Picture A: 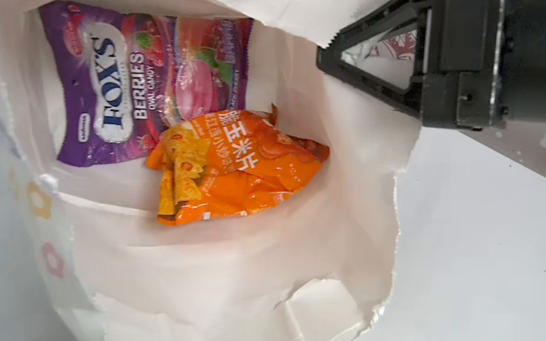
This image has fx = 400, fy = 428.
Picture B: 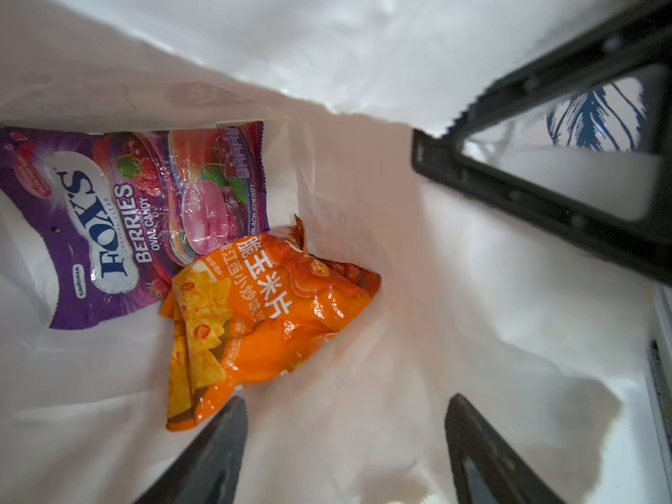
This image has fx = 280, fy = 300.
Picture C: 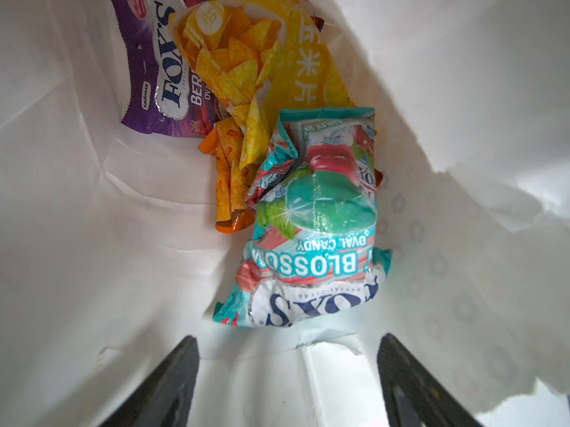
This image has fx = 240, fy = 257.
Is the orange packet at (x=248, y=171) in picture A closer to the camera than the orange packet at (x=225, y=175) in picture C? no
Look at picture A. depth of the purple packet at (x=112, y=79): approximately 31.1 cm
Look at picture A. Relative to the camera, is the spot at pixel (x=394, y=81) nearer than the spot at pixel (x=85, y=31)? yes
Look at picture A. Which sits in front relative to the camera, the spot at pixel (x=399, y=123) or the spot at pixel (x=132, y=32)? the spot at pixel (x=399, y=123)
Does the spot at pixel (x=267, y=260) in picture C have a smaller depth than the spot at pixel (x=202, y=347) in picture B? yes
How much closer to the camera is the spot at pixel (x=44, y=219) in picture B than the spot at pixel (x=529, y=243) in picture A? 19.2 cm
